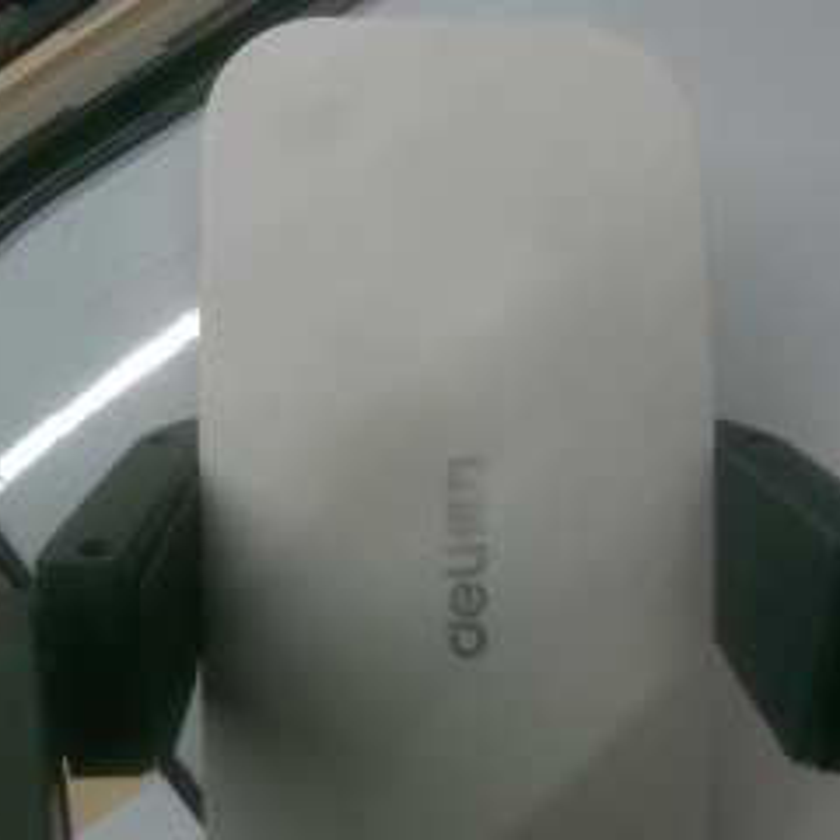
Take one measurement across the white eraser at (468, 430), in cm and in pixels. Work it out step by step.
Real size ≈ 6.1 cm
Edges: (204, 430), (712, 430)
Size in pixels = 712 - 204 = 508 px
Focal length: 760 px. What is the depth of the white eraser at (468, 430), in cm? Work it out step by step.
Distance = focal length * real size / size in pixels = 760 * 6.1 / 508 = 9.1 cm
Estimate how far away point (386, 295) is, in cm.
9.2
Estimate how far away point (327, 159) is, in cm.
9.4
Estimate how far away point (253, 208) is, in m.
0.09
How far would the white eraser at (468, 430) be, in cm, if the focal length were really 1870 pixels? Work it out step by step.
Distance = focal length * real size / size in pixels = 1870 * 6.1 / 508 = 22.5 cm
